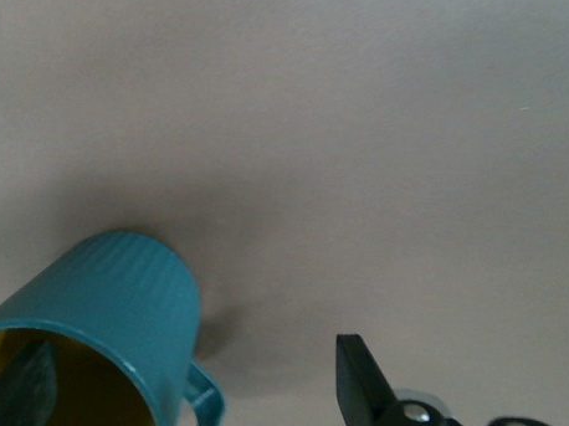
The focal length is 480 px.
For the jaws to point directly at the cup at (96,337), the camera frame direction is up.
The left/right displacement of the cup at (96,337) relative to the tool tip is 3 centimetres to the left.
